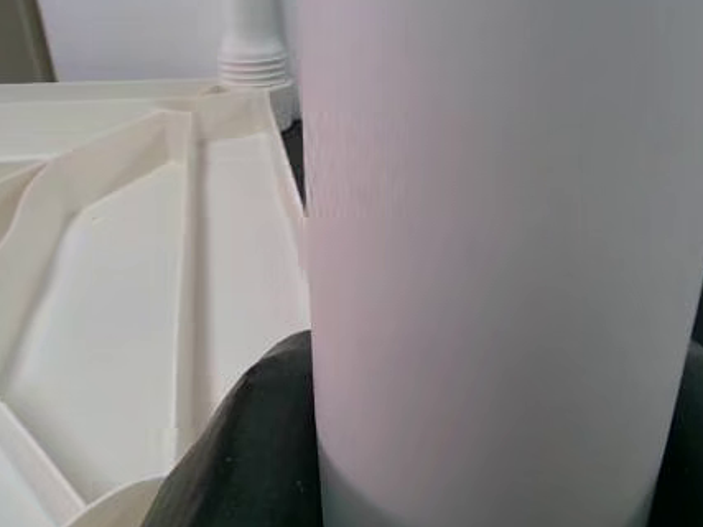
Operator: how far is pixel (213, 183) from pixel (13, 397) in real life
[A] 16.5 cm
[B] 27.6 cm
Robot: [A] 16.5 cm
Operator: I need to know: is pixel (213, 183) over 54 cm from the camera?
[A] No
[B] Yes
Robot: [A] No
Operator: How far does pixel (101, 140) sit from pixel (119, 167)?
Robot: 2.2 cm
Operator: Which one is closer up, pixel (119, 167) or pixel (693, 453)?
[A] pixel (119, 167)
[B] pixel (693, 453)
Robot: [B] pixel (693, 453)
